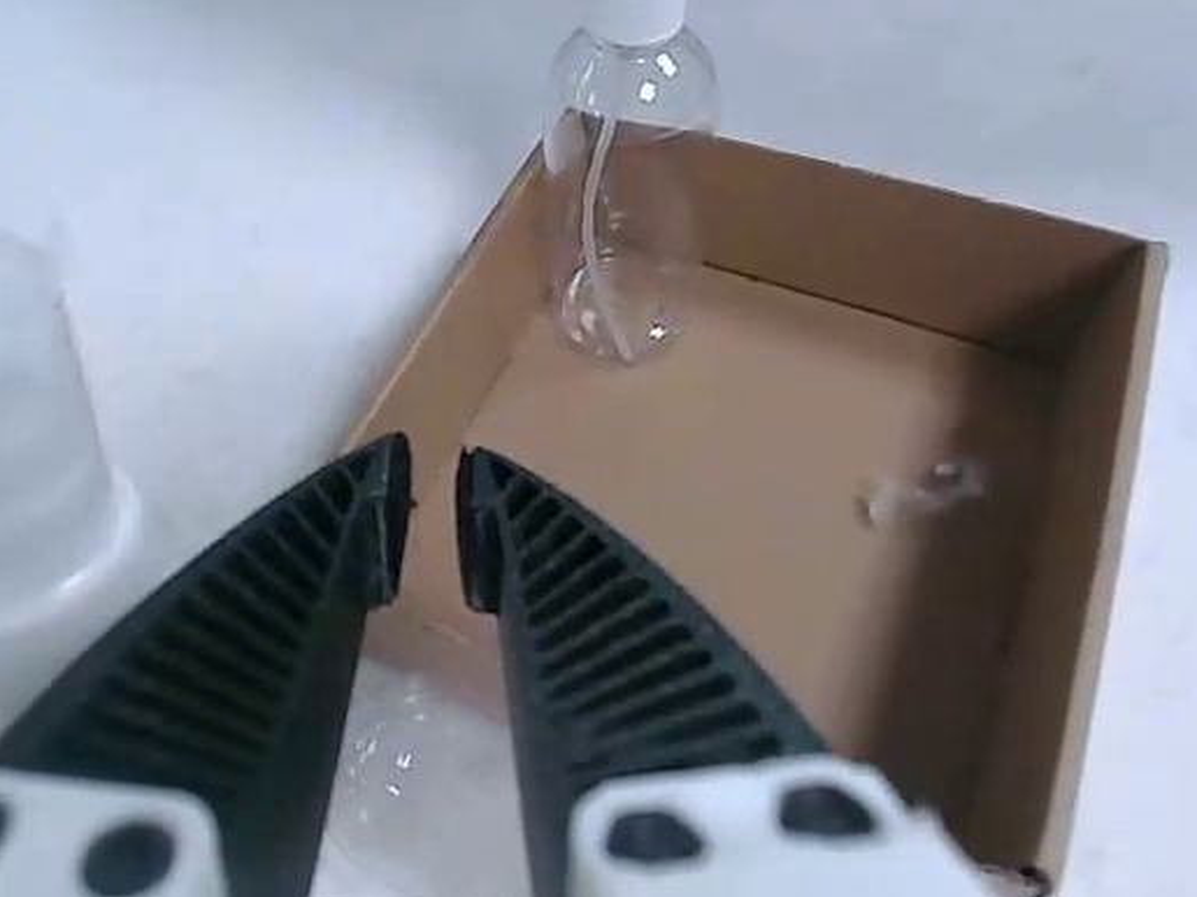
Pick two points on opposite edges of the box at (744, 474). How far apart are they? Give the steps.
True span ≈ 15.8 cm
Opposite edges: (384, 388), (1117, 563)
Apparent span = √((1117 − 384)² + (563 − 388)²) = 754 px
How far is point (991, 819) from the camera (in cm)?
21.3
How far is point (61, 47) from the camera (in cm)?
43.8
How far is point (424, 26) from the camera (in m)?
0.425
